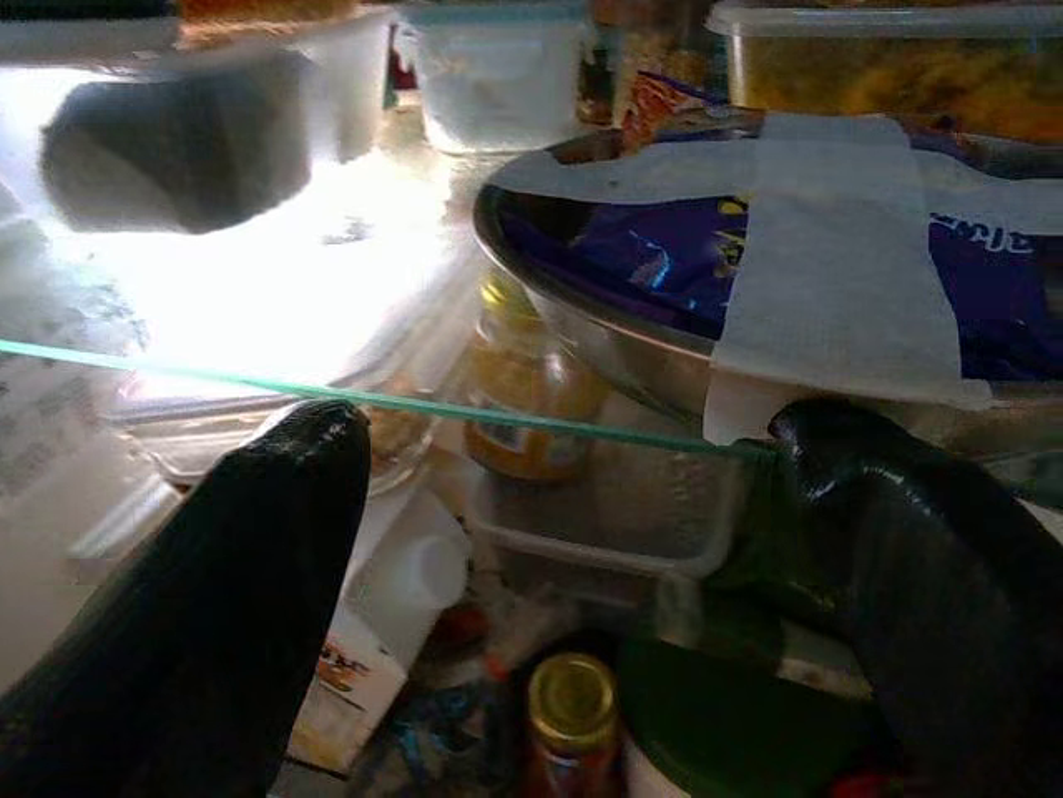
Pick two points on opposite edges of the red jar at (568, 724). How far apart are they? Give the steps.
Real size ~ 3.7 cm
Endpoints: (527, 724), (620, 724)
Apparent size = 620 - 527 = 93 px
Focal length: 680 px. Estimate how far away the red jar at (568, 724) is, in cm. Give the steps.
Depth = focal length * real size / apparent size = 680 * 3.7 / 93 = 27.1 cm
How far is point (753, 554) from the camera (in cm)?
26.9
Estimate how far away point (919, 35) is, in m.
0.196
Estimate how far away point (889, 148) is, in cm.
15.8
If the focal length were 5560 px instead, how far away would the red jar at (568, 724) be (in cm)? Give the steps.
Depth = focal length * real size / apparent size = 5560 * 3.7 / 93 = 221.2 cm
